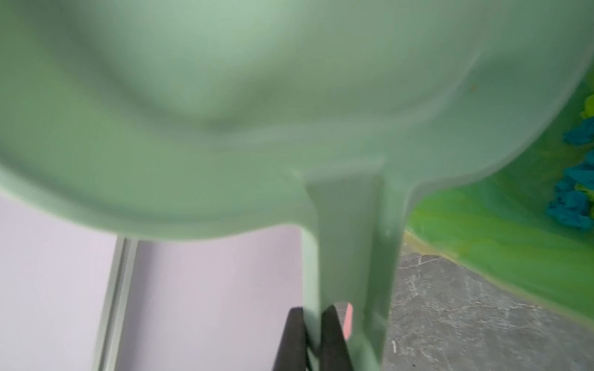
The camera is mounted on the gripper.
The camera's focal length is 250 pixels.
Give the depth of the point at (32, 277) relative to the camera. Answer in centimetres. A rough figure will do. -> about 37 centimetres
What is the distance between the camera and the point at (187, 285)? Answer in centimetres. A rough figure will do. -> about 47 centimetres
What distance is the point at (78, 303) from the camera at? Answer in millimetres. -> about 386 millimetres
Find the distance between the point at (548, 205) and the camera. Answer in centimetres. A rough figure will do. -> about 25 centimetres
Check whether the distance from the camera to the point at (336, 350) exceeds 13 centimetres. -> nope
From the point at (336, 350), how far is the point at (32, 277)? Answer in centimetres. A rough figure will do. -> about 50 centimetres
